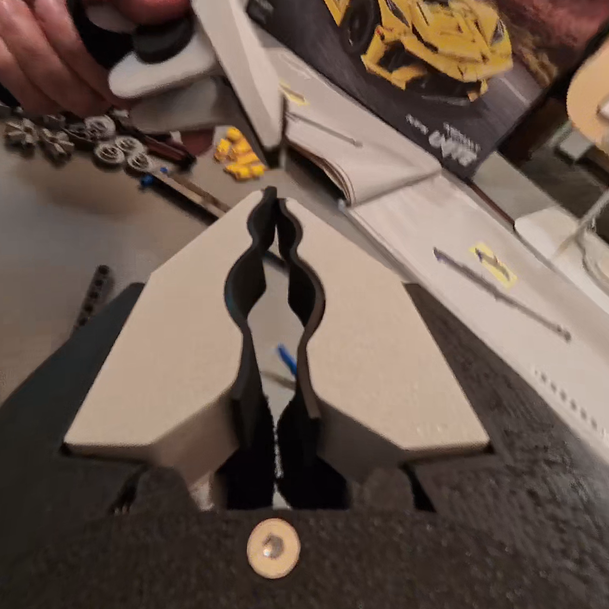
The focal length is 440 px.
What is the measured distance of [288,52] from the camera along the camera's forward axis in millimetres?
536

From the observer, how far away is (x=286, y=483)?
20.9cm

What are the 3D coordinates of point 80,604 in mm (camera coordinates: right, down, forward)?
(-23, 30, 49)

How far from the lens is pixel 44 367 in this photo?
0.076 m

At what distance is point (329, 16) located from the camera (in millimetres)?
504

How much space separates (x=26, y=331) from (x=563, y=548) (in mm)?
204

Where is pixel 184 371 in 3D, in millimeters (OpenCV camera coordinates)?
(-21, 11, 77)

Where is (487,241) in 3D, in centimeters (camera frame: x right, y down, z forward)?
(17.7, -6.5, 43.3)

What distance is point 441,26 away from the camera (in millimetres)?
450

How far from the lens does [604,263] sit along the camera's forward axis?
0.520m

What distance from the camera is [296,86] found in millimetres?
479

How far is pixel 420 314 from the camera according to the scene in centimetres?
9.0

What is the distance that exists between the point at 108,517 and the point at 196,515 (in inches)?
0.41

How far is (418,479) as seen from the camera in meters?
0.065
